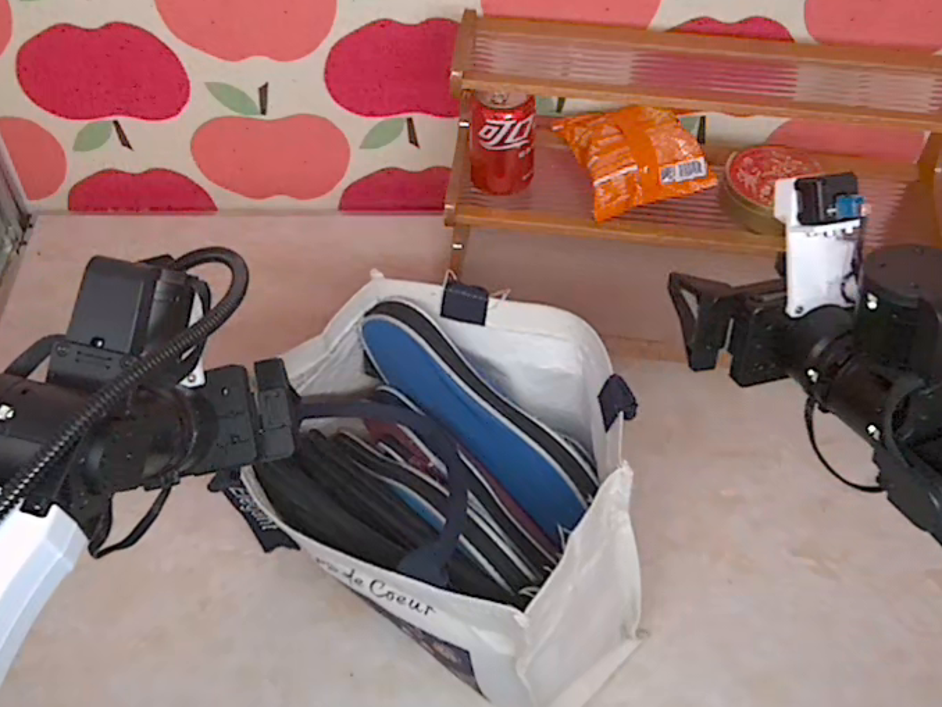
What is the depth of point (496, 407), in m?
0.802
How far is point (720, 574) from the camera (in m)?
0.945
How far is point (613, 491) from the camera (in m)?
0.728
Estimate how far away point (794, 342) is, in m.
0.667
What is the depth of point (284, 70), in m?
1.119
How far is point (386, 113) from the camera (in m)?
1.172
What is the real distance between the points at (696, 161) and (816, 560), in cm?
39.9
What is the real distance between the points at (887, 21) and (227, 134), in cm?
73.4
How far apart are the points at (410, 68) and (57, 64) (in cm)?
38.4
